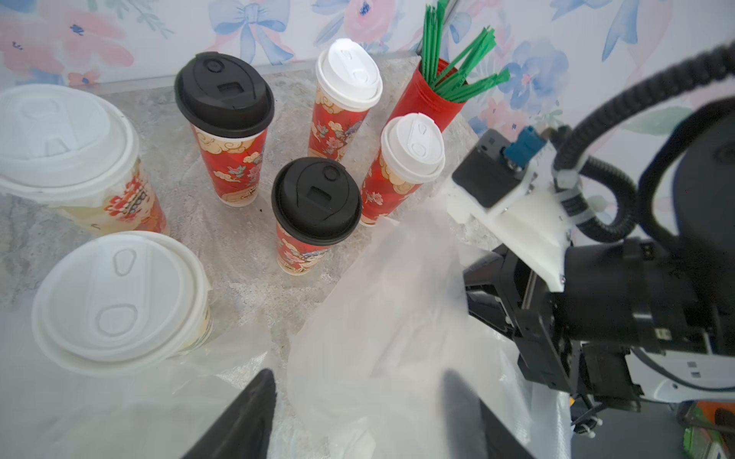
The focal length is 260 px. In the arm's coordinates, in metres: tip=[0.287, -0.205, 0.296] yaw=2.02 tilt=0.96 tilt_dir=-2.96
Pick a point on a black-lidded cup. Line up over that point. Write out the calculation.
Black-lidded cup: at (226, 99)
Spot straight below the gripper: (287, 368)
Offset right in the image ≈ -0.097 m
Offset up in the image ≈ 0.210 m
Image right, in the arm's axes = (cos(yaw), sin(yaw)) = (cos(2.02), sin(2.02)) = (-0.434, 0.901)
Image up, in the arm's axes = (-sin(yaw), cos(yaw)) = (-0.901, -0.434)
Move = offset right × image right + offset up × image up = -0.097 × (-0.434, 0.901) + 0.210 × (-0.901, -0.434) = (-0.147, -0.179) m
Goal = tip + move = (0.287, -0.205) + (-0.147, -0.179) = (0.140, -0.384) m
Distance to move = √((-0.147)² + (-0.179)²) = 0.232 m
Lined up to begin with (within 0.02 m)? 0.232 ≥ 0.02, so no
